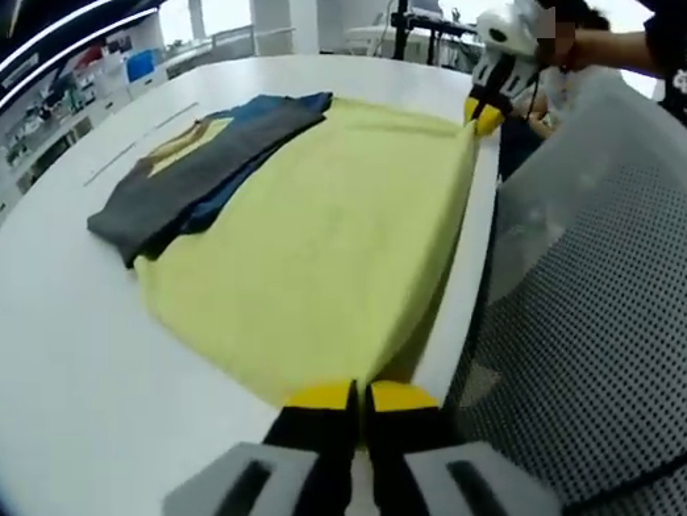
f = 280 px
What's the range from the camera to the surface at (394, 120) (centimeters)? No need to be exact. About 32 centimeters.
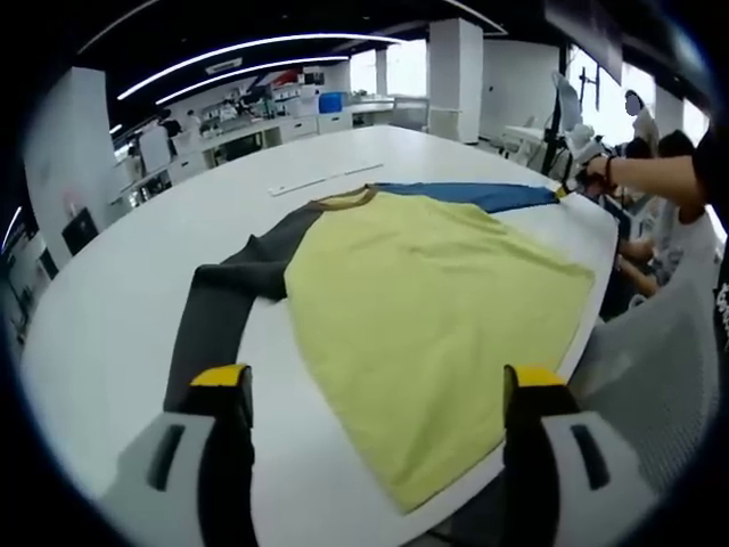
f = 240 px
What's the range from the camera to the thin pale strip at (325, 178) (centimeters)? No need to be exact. About 53 centimeters.
